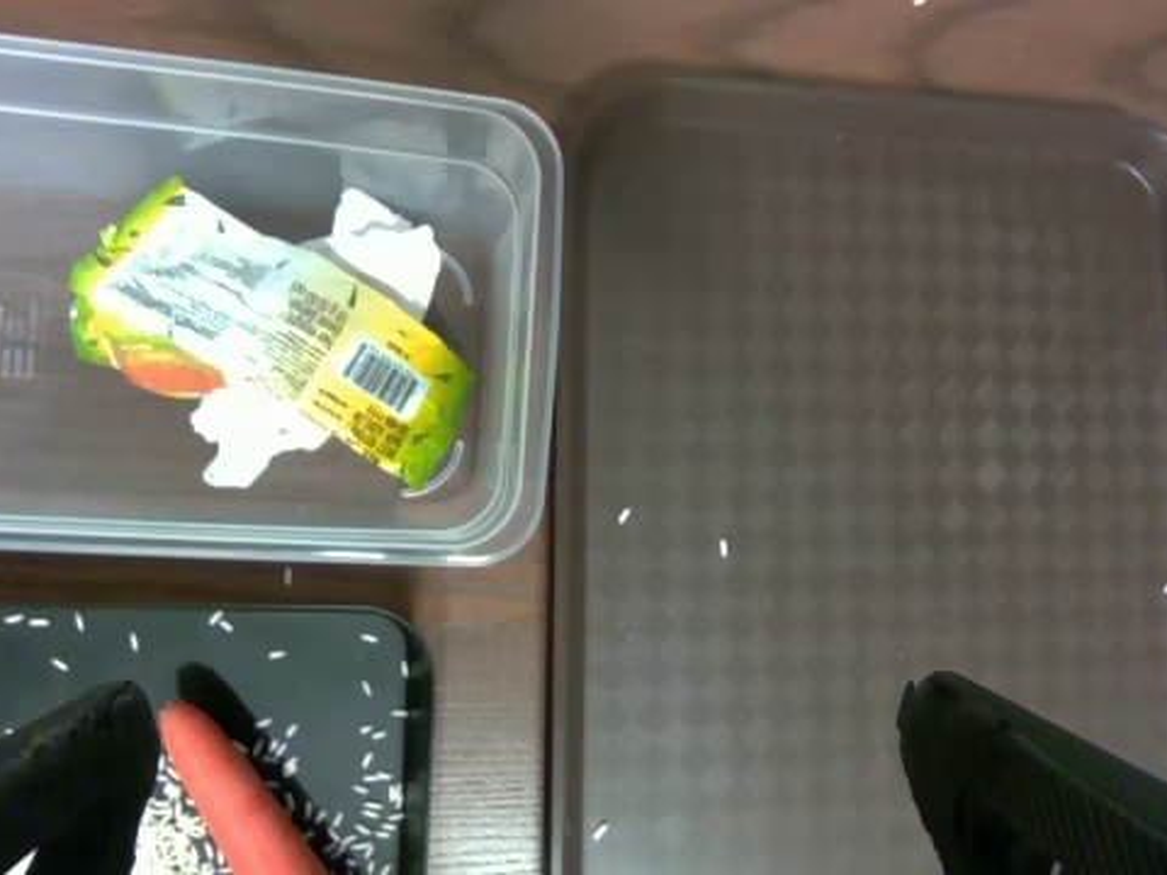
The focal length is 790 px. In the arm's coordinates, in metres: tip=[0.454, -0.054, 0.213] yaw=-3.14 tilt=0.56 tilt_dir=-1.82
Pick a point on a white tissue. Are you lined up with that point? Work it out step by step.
White tissue: pixel (258, 426)
Going straight down, the gripper lands at: (440, 566)
Gap right in the image ≈ -0.068 m
Gap up in the image ≈ 0.052 m
Image right, in the arm's axes = (cos(yaw), sin(yaw)) = (cos(-3.14), sin(-3.14)) = (-1.000, -0.002)
Image up, in the arm's axes = (-sin(yaw), cos(yaw)) = (0.002, -1.000)
Move = gap right × image right + gap up × image up = -0.068 × (-1.000, -0.002) + 0.052 × (0.002, -1.000) = (0.068, -0.052) m
Target = tip + move = (0.454, -0.054) + (0.068, -0.052) = (0.522, -0.106) m
Length of the move = √(0.068² + (-0.052)²) = 0.086 m
Lined up (within 0.02 m)? 0.086 ≥ 0.02, so no
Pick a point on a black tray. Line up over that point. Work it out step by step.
Black tray: pixel (895, 387)
Going straight down, the gripper lands at: (440, 566)
Gap right in the image ≈ 0.194 m
Gap up in the image ≈ 0.077 m
Image right, in the arm's axes = (cos(yaw), sin(yaw)) = (cos(-3.14), sin(-3.14)) = (-1.000, -0.002)
Image up, in the arm's axes = (-sin(yaw), cos(yaw)) = (0.002, -1.000)
Move = gap right × image right + gap up × image up = 0.194 × (-1.000, -0.002) + 0.077 × (0.002, -1.000) = (-0.194, -0.077) m
Target = tip + move = (0.454, -0.054) + (-0.194, -0.077) = (0.260, -0.131) m
Length of the move = √((-0.194)² + (-0.077)²) = 0.209 m
Lined up to begin with (within 0.02 m)? 0.209 ≥ 0.02, so no
